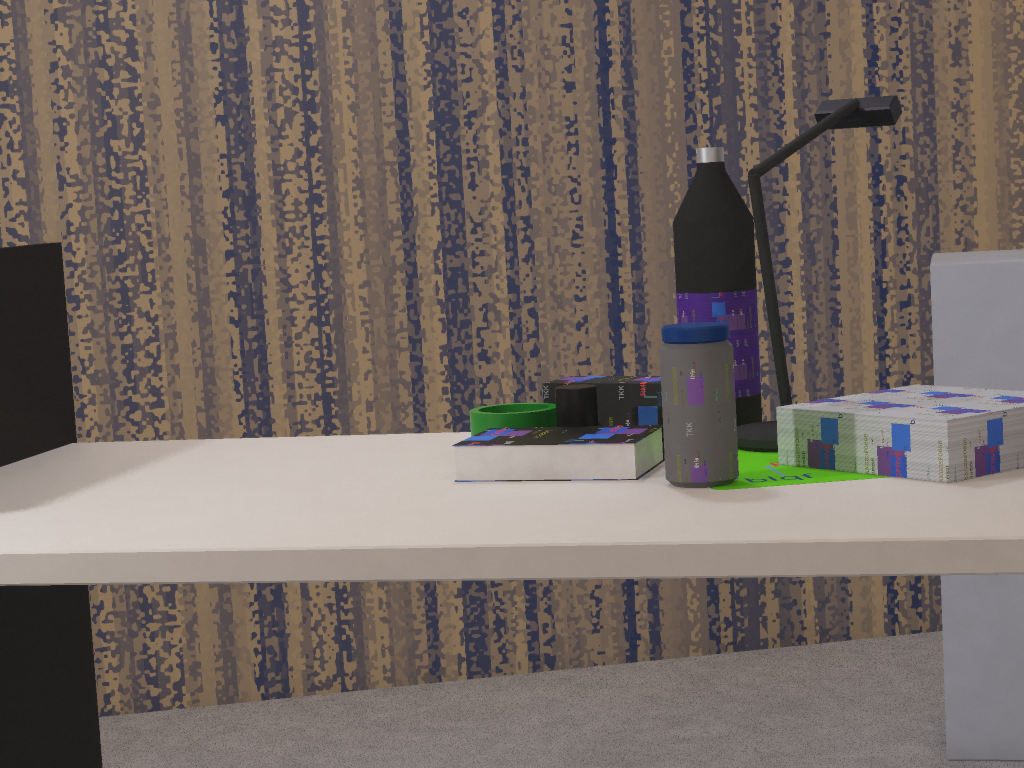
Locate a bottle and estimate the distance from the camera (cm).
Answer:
(720, 271), 217.1 cm

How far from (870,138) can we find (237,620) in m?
1.767

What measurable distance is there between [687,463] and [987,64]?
2997 mm

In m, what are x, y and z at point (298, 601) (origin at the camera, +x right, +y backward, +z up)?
(-0.464, -4.389, -0.473)

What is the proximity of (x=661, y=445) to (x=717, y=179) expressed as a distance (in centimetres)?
33.2

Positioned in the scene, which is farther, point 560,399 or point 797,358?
point 797,358

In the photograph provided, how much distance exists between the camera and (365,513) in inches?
71.19

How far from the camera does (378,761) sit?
3.882m

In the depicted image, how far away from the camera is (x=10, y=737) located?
2.268 m

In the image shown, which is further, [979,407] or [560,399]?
[560,399]

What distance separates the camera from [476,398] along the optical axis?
4423 millimetres

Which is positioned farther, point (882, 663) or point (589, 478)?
point (882, 663)

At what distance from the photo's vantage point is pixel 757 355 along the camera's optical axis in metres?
2.206

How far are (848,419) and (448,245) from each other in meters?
2.564

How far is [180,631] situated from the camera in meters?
4.346

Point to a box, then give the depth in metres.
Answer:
(907, 433), 1.824 metres

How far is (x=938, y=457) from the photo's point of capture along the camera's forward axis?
179.8cm

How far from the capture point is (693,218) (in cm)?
217.5

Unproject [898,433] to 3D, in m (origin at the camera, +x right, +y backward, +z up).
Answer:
(0.351, -1.832, -0.045)
